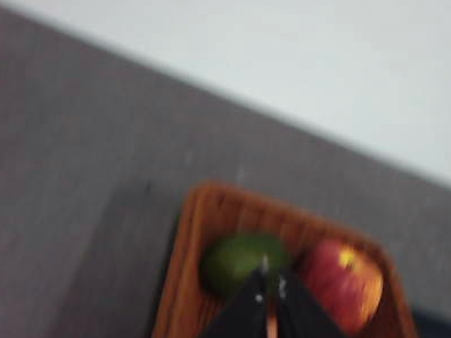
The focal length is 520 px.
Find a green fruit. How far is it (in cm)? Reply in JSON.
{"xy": [235, 256], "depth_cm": 39.4}
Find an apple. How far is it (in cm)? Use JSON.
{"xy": [344, 279], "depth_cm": 39.8}
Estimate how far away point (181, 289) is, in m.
0.339
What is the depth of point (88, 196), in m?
0.468
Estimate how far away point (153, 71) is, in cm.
72.7
